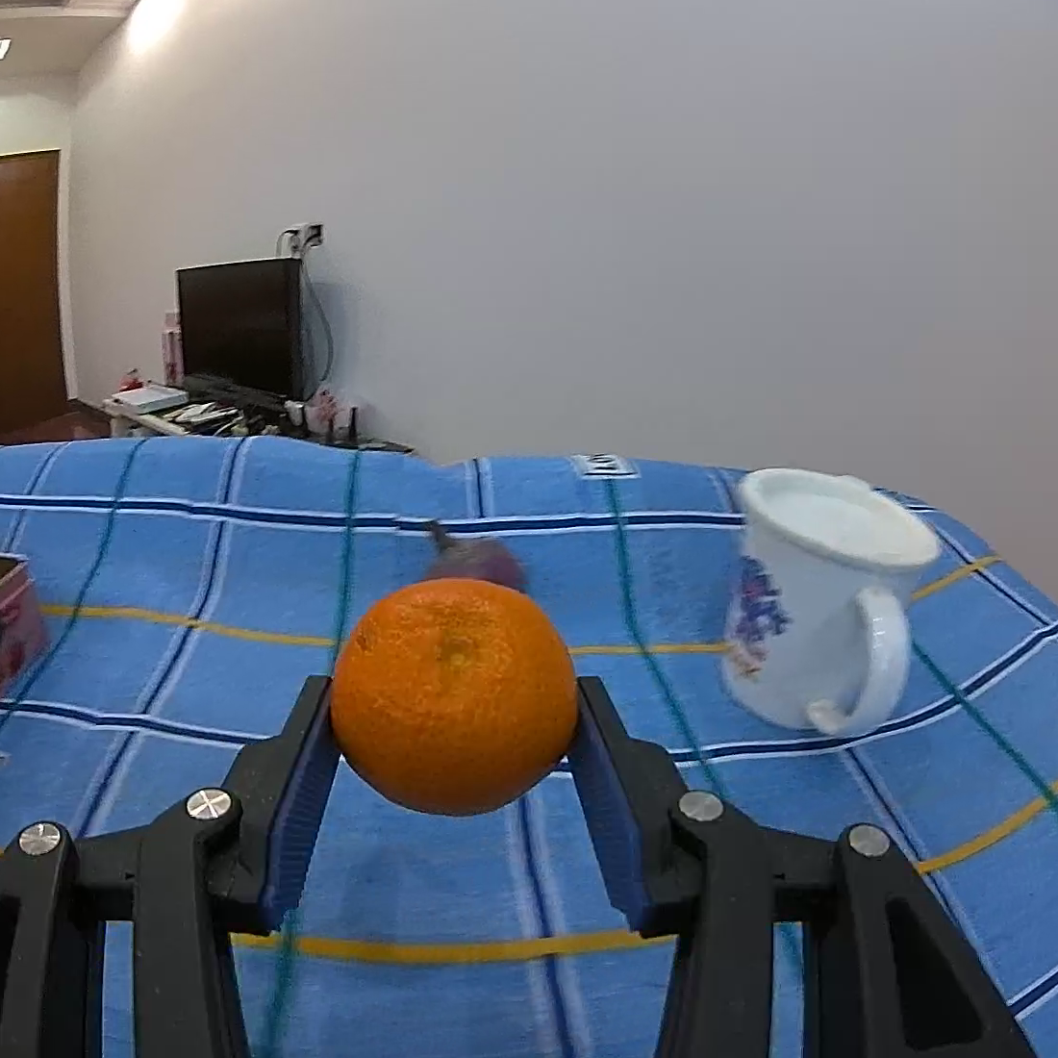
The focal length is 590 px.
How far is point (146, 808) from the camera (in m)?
0.179
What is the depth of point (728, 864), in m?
0.060
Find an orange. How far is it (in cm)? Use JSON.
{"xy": [455, 681], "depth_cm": 9.7}
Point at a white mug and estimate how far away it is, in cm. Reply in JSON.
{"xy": [835, 559], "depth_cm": 19.5}
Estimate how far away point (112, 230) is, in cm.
266.5
